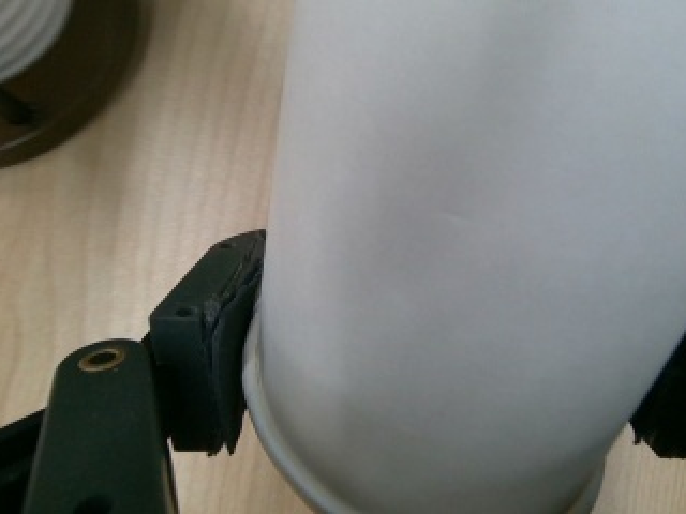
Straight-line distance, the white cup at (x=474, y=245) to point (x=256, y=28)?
14.8cm
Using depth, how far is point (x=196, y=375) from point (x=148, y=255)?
9.2cm
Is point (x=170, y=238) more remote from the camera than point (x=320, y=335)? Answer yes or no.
yes
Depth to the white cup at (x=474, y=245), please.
4.7cm
